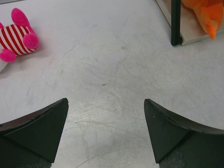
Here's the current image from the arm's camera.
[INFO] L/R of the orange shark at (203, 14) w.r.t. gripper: Right.
